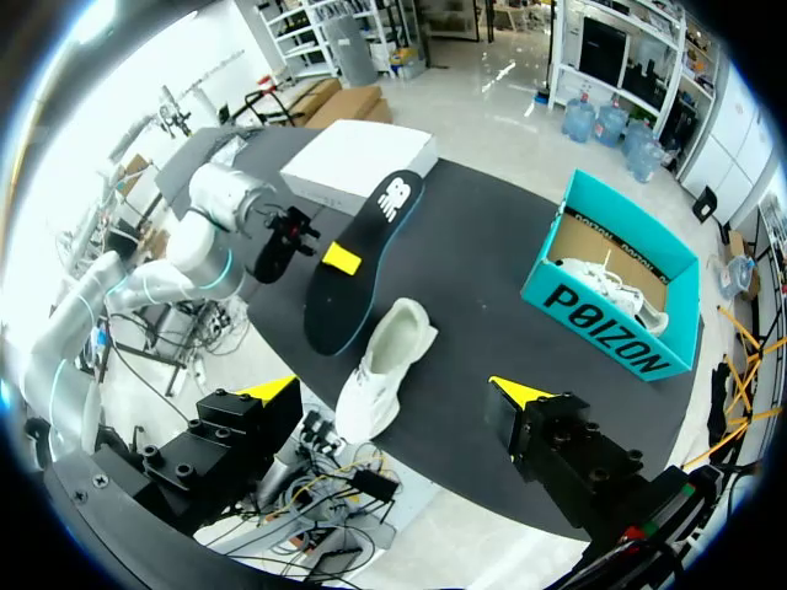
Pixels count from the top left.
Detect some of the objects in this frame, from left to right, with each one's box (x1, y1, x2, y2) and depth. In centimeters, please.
white box: [280, 119, 438, 215]; 62.8 cm
cardboard box: [289, 79, 342, 127]; 189.9 cm
black insole: [304, 171, 424, 355]; 31.3 cm
cardboard box: [305, 86, 381, 129]; 173.8 cm
white shoe: [334, 299, 438, 444]; 39.0 cm
cardboard box: [364, 98, 392, 123]; 191.2 cm
blue water jug: [562, 92, 595, 143]; 136.2 cm

